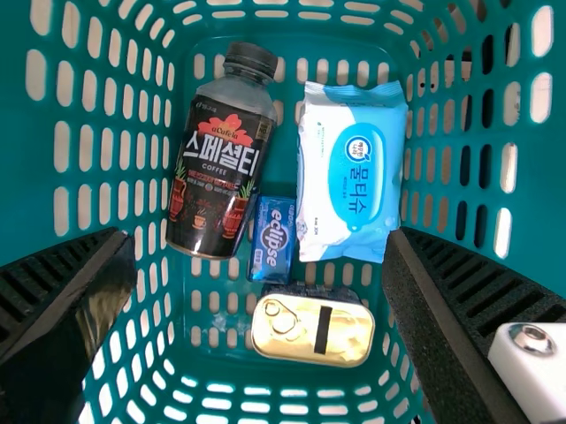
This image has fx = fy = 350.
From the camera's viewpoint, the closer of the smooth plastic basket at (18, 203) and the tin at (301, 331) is the smooth plastic basket.
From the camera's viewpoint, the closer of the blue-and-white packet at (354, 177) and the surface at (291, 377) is the blue-and-white packet at (354, 177).
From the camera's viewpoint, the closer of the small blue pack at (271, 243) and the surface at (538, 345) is the surface at (538, 345).
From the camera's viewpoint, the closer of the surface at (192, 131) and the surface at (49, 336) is the surface at (49, 336).
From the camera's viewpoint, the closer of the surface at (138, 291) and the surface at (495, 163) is the surface at (495, 163).
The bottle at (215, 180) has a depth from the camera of 25.1cm.
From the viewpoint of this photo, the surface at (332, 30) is 28.2cm away.
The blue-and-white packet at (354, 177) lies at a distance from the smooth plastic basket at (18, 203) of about 20.8cm.
